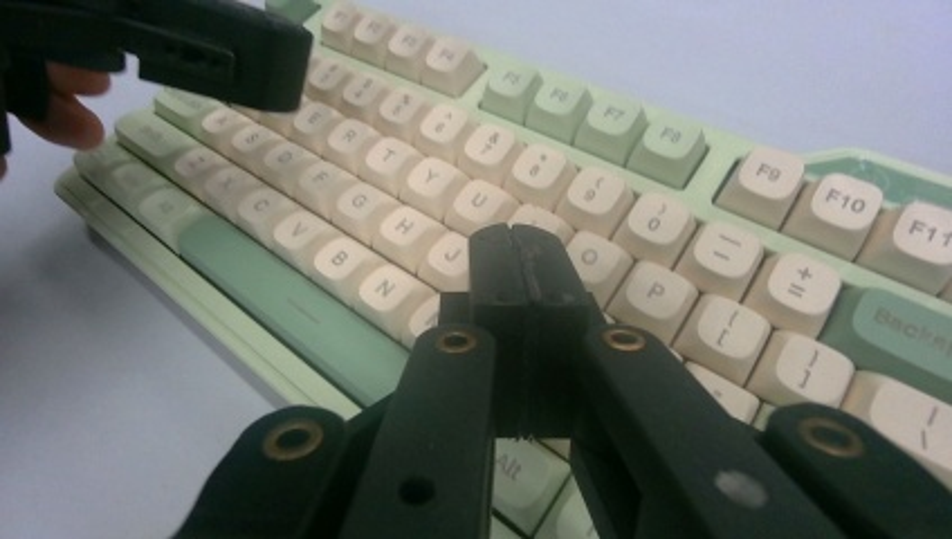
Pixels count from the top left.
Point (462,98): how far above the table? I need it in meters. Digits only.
0.028

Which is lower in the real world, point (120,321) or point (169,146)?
point (120,321)

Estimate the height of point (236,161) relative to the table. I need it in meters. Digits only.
0.025

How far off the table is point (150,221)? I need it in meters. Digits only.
0.027

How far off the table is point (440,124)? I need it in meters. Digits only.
0.035

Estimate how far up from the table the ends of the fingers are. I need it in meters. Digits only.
0.047

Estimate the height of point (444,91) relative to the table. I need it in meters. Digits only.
0.030

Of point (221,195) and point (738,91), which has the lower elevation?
point (738,91)

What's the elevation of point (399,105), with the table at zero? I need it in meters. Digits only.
0.035

